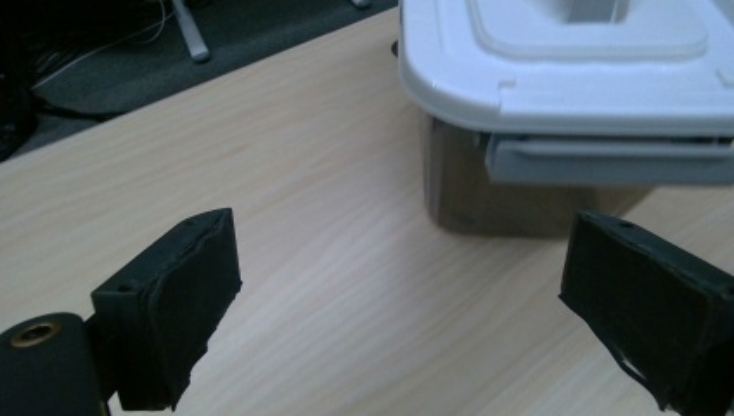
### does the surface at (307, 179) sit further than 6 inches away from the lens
yes

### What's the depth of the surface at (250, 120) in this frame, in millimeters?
It's 349 millimeters away.

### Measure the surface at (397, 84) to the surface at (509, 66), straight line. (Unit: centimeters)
Roughly 21.6 centimeters in a straight line.

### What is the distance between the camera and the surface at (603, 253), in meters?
It's roughly 0.079 meters from the lens.

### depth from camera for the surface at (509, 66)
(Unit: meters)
0.163 meters.

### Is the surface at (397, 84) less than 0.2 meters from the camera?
no

